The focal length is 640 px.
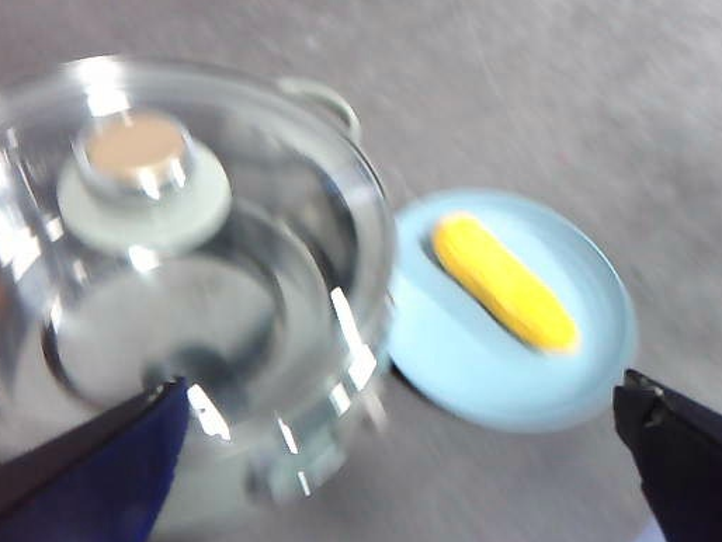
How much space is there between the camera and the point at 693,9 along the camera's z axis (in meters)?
0.744

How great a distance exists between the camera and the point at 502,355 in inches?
17.87

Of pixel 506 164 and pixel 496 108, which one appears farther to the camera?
pixel 496 108

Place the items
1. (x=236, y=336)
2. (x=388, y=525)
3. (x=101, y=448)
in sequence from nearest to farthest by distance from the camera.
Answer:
(x=101, y=448), (x=388, y=525), (x=236, y=336)

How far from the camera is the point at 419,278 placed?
480 mm

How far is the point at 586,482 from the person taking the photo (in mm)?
85

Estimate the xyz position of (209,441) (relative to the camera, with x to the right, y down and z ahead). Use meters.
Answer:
(-0.057, 0.064, 0.246)

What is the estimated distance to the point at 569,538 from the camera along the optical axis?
0.270 ft

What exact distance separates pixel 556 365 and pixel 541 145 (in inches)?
9.05

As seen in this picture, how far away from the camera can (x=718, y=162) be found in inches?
23.72

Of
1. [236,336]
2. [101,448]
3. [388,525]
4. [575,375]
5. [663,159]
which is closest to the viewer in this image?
[101,448]

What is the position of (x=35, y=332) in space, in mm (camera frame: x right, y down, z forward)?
(-178, 34, 366)

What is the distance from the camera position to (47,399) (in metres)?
0.337

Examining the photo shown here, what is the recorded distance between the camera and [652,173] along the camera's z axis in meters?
0.583

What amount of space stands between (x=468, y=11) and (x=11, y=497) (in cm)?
70.2

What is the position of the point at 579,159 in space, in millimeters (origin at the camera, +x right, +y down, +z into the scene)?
(203, -104, 581)

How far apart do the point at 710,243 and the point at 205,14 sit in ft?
1.680

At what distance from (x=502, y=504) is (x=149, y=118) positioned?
0.992ft

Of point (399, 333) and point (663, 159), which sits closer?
point (399, 333)

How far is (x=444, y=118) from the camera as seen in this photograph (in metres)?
0.588

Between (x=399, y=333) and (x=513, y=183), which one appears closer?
(x=399, y=333)

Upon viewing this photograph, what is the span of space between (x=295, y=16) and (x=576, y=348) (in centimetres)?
42.3

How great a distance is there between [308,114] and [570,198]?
0.899 ft
